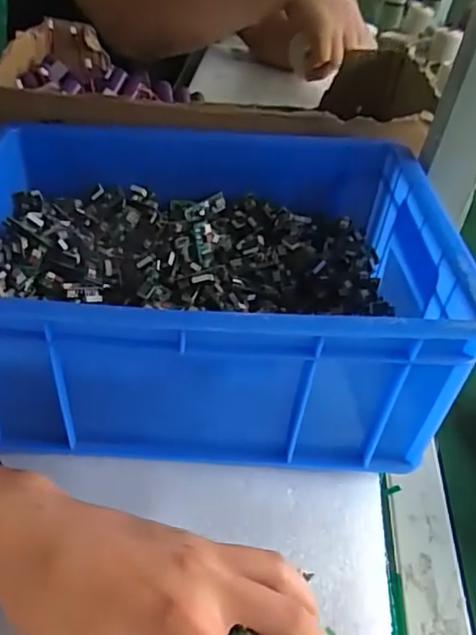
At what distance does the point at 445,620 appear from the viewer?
321 mm

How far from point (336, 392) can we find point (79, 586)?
0.651 ft

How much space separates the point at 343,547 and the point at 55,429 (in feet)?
0.653

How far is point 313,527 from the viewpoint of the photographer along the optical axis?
1.066ft

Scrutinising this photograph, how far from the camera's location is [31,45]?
650 millimetres

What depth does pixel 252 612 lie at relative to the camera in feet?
0.702

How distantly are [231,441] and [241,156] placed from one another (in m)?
0.264

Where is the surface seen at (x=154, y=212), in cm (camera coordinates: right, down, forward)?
(-7.8, -8.4, 49.8)

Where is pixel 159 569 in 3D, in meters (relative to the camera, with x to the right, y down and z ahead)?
(-0.033, 0.106, 0.207)

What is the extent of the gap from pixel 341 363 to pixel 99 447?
17.0 centimetres

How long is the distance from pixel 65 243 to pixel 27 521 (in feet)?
0.825

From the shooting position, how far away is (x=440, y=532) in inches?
14.60

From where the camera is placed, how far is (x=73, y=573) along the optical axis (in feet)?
0.662

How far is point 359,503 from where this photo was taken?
0.344 meters

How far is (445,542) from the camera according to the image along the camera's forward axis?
36.6 centimetres

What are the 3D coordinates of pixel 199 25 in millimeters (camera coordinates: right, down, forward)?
(-63, -391, 844)

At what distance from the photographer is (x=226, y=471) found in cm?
35.4

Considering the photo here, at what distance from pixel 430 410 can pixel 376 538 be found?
85 mm
